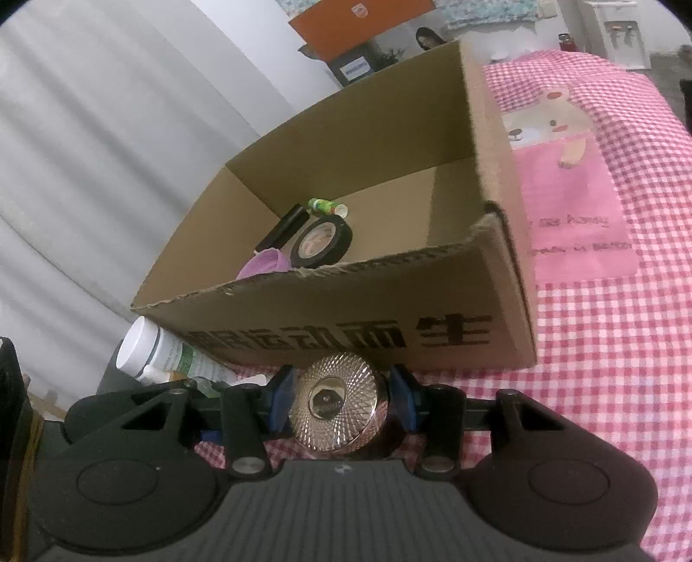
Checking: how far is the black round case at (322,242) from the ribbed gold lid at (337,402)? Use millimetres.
Best guess: 201 mm.
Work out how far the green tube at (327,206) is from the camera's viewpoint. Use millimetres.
Roughly 340 mm.
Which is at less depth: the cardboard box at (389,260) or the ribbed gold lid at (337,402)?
It's the cardboard box.
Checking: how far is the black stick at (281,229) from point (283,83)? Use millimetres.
Around 1270 mm.
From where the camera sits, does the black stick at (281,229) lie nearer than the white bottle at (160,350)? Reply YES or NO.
NO
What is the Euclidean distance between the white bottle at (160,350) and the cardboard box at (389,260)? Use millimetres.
I get 218 mm.
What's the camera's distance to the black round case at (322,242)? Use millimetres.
Estimated at 315 mm.
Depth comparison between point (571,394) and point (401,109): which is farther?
The more distant is point (401,109).
